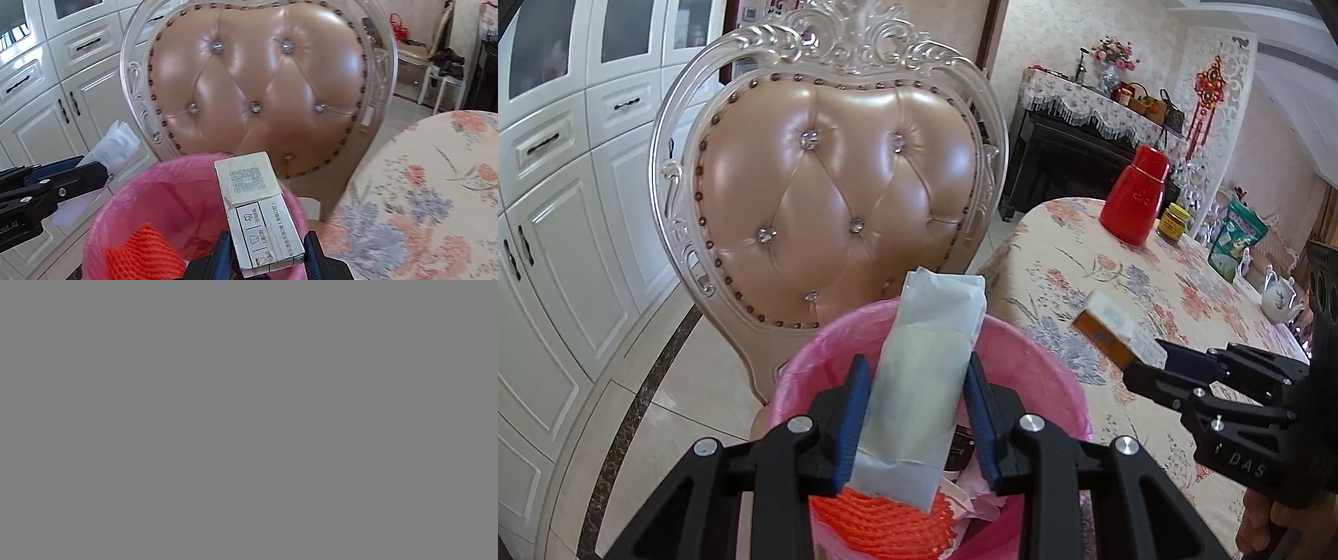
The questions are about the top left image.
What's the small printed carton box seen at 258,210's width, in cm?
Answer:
Approx. 3.0 cm.
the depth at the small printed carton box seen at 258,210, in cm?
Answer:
Approx. 12.5 cm.
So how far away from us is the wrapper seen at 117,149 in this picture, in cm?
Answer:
Approx. 15.5 cm.
